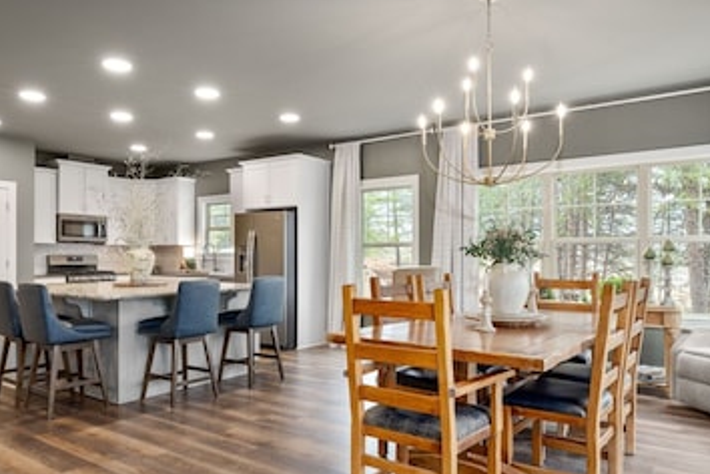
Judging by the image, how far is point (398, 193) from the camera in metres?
6.60

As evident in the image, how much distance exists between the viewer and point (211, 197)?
8.46m

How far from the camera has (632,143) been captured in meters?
5.06

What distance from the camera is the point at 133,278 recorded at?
487cm

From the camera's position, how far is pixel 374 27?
360 centimetres

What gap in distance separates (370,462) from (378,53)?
282cm

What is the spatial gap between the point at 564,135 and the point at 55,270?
658 cm

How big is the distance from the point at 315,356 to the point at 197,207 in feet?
11.6

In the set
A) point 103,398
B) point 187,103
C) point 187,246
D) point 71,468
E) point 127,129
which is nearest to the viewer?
point 71,468

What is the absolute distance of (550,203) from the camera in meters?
5.49

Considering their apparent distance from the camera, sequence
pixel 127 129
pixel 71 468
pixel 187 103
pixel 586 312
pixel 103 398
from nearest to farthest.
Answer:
pixel 71 468 < pixel 586 312 < pixel 103 398 < pixel 187 103 < pixel 127 129

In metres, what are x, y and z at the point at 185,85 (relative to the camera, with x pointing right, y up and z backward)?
(-1.39, 1.23, -4.85)

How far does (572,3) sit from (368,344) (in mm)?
2264

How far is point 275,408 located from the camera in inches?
161

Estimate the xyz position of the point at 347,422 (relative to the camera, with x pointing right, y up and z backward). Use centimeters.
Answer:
(-4, -121, -368)

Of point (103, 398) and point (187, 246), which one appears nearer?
point (103, 398)

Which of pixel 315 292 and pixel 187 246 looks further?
pixel 187 246

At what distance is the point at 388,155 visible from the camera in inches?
263

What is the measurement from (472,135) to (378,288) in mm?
3127

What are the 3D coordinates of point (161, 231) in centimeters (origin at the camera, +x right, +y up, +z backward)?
(-283, 5, -853)

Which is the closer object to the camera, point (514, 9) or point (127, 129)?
point (514, 9)

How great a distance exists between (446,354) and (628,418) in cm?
182

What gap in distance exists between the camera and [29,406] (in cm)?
419
